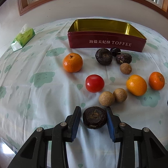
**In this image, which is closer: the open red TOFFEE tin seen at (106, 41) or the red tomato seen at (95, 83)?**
red tomato

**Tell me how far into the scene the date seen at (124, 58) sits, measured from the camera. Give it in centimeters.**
15.1

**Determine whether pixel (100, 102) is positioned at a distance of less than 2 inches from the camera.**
no

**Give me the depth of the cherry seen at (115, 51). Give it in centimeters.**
17.5

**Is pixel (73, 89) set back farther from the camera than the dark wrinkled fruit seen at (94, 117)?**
yes

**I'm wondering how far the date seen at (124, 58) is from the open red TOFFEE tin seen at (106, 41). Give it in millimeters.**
77

